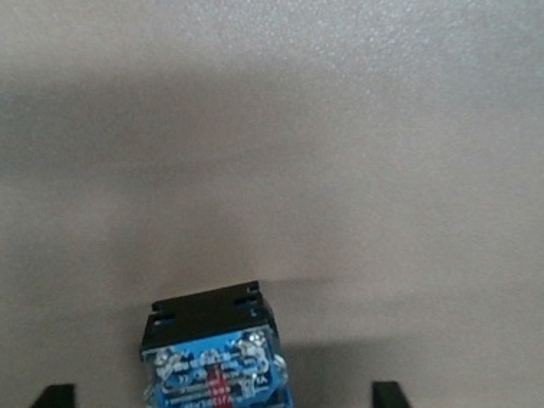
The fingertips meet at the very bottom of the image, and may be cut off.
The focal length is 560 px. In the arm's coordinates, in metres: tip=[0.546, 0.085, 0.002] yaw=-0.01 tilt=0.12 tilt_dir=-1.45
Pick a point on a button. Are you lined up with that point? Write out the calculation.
Button: at (217, 387)
Going straight down, the gripper lands at: (223, 397)
Gap right in the picture ≈ 0.000 m
Gap up in the picture ≈ 0.018 m
Picture right, in the arm's axes = (cos(yaw), sin(yaw)) = (cos(-0.01), sin(-0.01)) = (1.000, -0.010)
Picture up, in the arm's axes = (-sin(yaw), cos(yaw)) = (0.010, 1.000)
Move = gap right × picture right + gap up × picture up = 0.000 × (1.000, -0.010) + 0.018 × (0.010, 1.000) = (0.000, 0.018) m
Goal = tip + move = (0.546, 0.085) + (0.000, 0.018) = (0.546, 0.103) m
Length of the move = √(0.000² + 0.018²) = 0.018 m
Lined up (within 0.02 m)? 0.018 < 0.02, so yes
